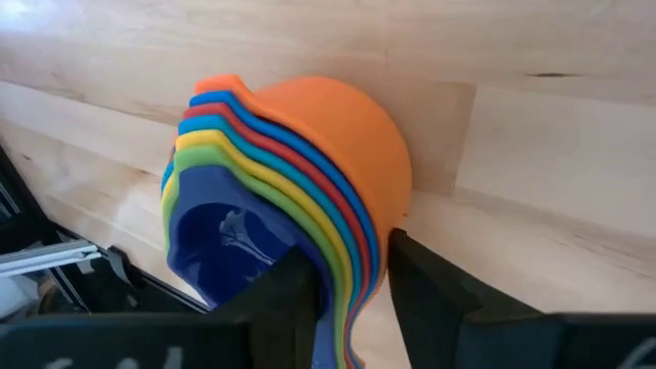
| 3D dist the spot at (486,305) to the spot at (626,76) (centimetres) | 7.7 |
| nearer of the spot at (166,122) and the spot at (347,303) | spot at (347,303) |
| the spot at (100,178) z-depth (centimetres) | 26.7 |
| the spot at (486,305) observed depth (centimetres) | 6.0 |
| camera range to the spot at (626,76) (centimetres) | 8.8 |
| camera depth of the spot at (543,263) (centimetres) | 12.5 |
| distance camera to the spot at (75,227) (centimetres) | 35.5 |
